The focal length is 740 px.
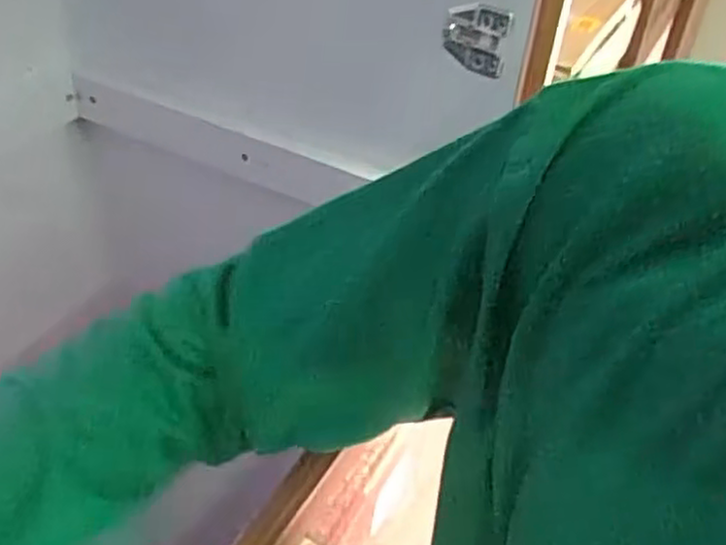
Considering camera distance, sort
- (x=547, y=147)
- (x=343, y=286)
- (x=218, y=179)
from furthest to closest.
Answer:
(x=218, y=179) → (x=343, y=286) → (x=547, y=147)

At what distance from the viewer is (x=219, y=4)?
58.9 cm

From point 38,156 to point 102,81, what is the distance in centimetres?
9.8

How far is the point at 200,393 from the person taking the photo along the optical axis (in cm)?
38.8

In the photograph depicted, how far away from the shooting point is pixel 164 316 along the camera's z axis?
39.1cm

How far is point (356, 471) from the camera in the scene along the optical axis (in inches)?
17.90

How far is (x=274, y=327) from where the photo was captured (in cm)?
37.4

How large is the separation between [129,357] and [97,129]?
46.0cm

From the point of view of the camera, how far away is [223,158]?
28.61 inches

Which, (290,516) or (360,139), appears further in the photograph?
(360,139)

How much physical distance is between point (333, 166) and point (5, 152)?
310 millimetres

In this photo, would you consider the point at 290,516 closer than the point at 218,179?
Yes

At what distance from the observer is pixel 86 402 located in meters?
0.38

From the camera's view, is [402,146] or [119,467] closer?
[119,467]

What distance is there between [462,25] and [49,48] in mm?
388

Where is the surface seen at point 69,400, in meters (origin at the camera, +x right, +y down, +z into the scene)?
(-0.148, 0.065, 0.377)

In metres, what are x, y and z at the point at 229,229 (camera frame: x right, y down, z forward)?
(-0.143, -0.047, 0.794)

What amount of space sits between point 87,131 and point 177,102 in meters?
0.12

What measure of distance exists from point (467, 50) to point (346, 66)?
12.4 centimetres

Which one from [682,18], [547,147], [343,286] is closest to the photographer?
[547,147]

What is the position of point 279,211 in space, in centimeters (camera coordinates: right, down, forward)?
(-8.3, -6.0, 72.8)

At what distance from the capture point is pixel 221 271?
0.41 m

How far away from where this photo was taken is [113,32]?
66.4 cm
